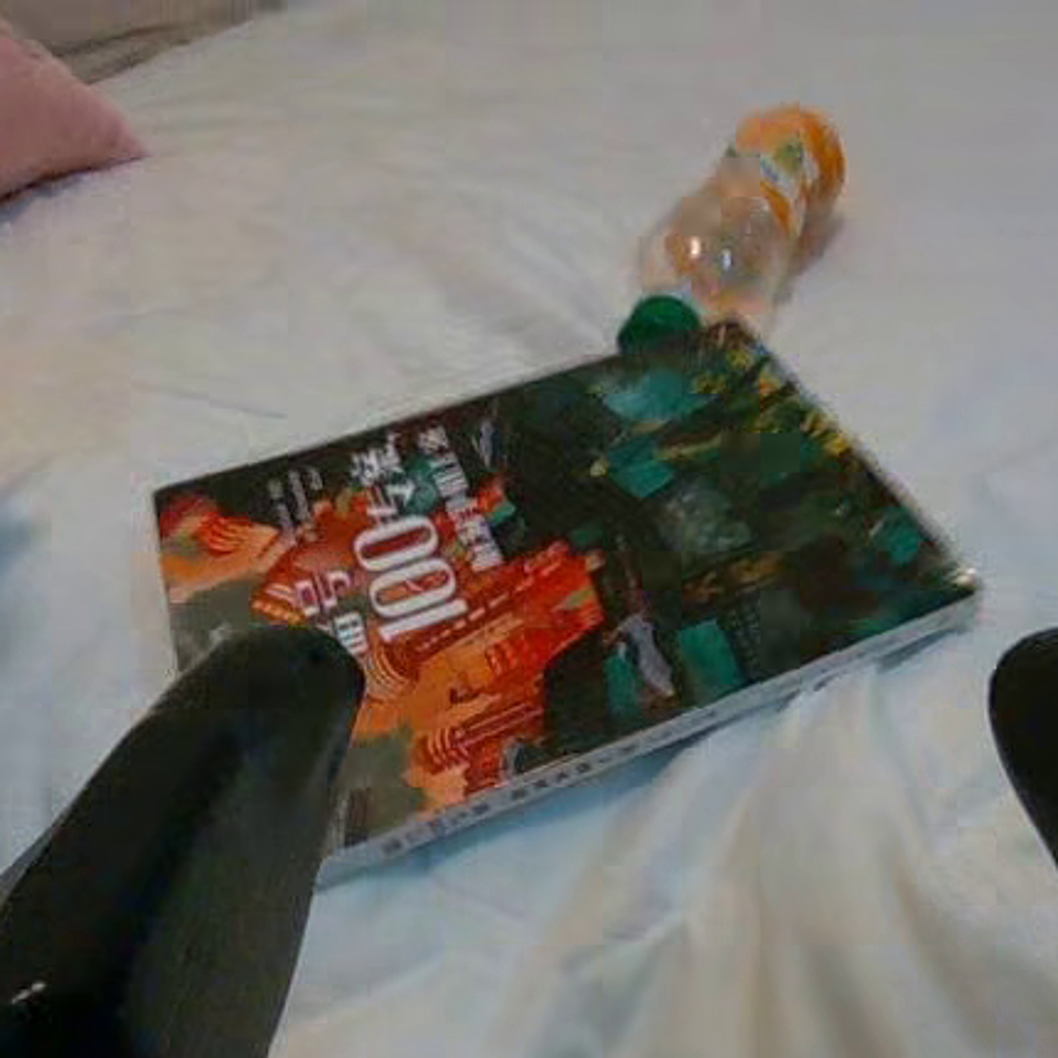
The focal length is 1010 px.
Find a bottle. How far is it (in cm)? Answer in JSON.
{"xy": [714, 264], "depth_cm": 41.3}
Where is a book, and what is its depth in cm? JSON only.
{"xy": [572, 567], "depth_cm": 28.4}
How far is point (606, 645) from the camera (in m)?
0.263
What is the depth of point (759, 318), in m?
0.399
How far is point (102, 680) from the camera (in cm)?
28.0
